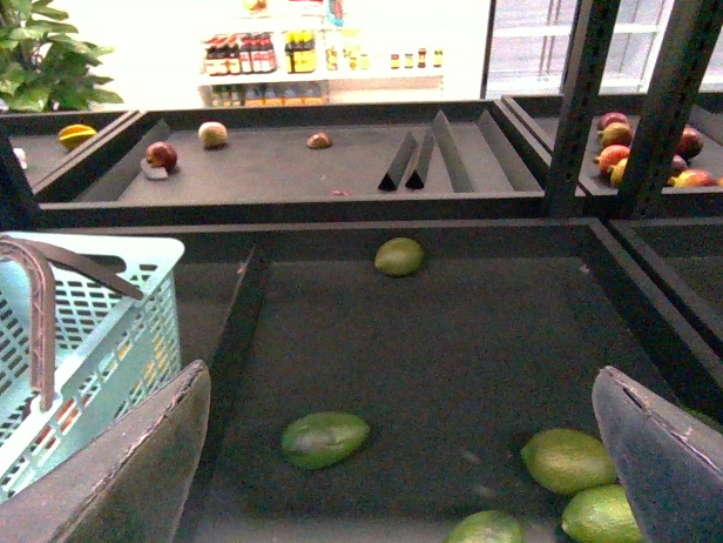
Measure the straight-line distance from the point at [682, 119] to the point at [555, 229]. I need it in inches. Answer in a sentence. The direct distance between the point at [682, 119] and the point at [555, 229] works out to 10 inches.
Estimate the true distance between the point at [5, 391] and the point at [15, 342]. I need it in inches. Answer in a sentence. The vector from the point at [5, 391] to the point at [15, 342] has a length of 3 inches.
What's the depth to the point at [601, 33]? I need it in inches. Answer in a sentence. The distance between the camera and the point at [601, 33] comes out to 27 inches.
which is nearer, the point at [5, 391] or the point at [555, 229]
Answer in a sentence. When the point at [5, 391] and the point at [555, 229] are compared by distance to the camera, the closer is the point at [5, 391].
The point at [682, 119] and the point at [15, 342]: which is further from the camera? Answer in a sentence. Comparing how far the point at [682, 119] and the point at [15, 342] are from the camera, the farther is the point at [682, 119].
